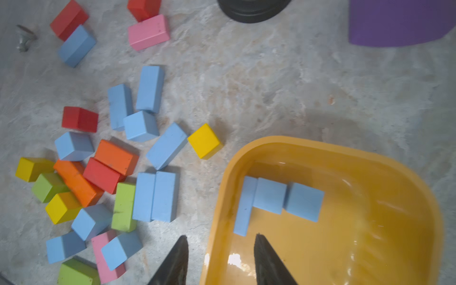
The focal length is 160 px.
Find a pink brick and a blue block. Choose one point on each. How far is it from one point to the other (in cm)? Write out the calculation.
Pink brick: pixel (149, 33), depth ≈ 24.3 cm
Blue block: pixel (79, 43), depth ≈ 27.0 cm
Offset across the image ≈ 13.1 cm
Depth offset = 27.0 - 24.3 = 2.7 cm
Straight-line distance = √(offset across the image² + depth offset²) = √(13.1² + 2.7²) = 13.4 cm
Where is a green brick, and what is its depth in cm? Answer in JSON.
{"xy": [76, 273], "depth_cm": 23.2}
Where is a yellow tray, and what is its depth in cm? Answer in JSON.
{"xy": [372, 241], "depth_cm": 16.0}
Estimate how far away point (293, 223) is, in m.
0.190
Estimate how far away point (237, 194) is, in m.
0.189
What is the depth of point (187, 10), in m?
0.251
